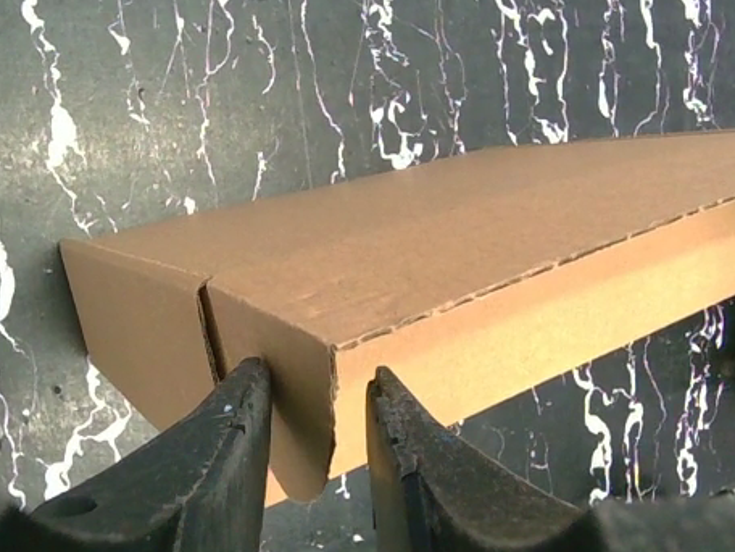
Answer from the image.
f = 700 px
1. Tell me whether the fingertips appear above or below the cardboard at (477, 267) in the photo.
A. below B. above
A
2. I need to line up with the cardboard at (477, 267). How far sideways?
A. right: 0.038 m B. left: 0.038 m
A
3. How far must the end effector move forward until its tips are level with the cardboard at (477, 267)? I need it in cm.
2.5 cm
